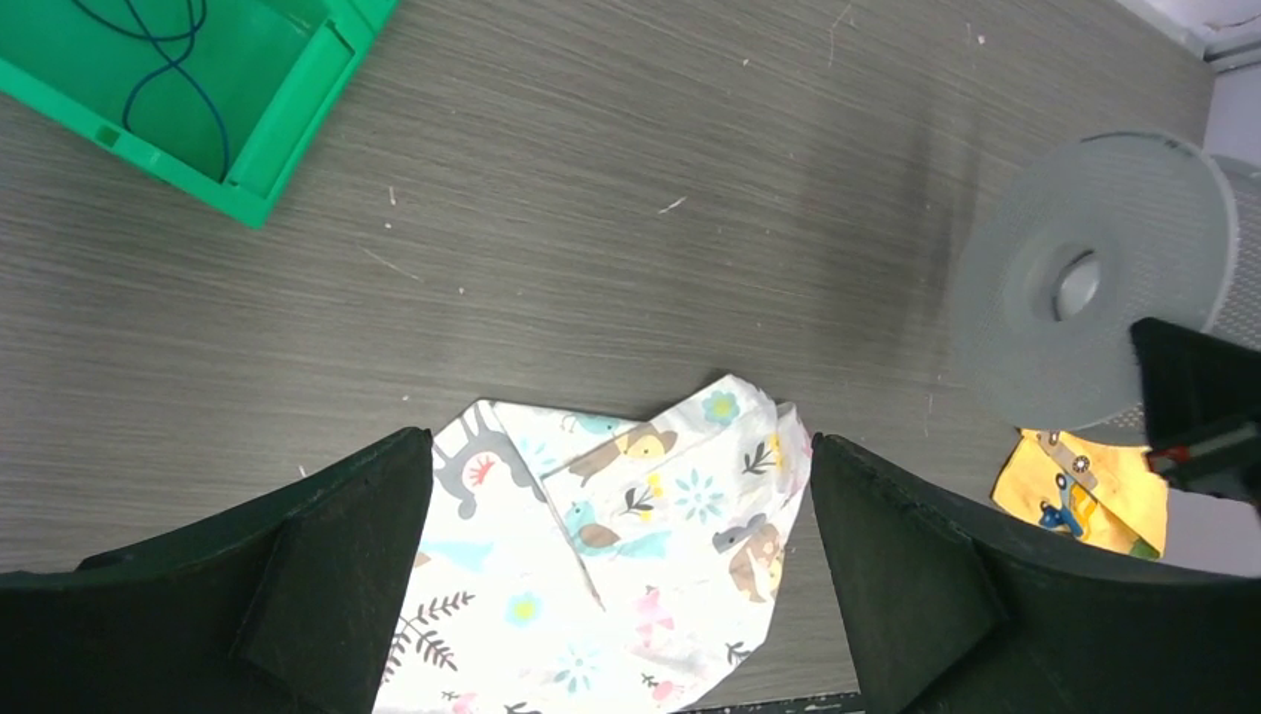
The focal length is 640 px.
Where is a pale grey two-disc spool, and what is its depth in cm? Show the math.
Location: (1118, 241)
Edge pixels: (1105, 136), (1105, 442)
Size in pixels = 442 − 136 = 306 px
Real size ≈ 18.7 cm
Depth = focal length × real size ÷ size in pixels = 640 × 18.7 ÷ 306 = 39.1 cm
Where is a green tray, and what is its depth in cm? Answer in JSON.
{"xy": [274, 60], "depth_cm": 34.1}
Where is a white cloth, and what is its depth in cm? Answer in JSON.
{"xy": [589, 606], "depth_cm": 44.0}
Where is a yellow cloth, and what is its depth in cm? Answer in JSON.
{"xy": [1062, 469], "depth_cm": 66.4}
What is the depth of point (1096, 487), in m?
0.669
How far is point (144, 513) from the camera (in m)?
0.335
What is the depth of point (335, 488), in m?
0.102
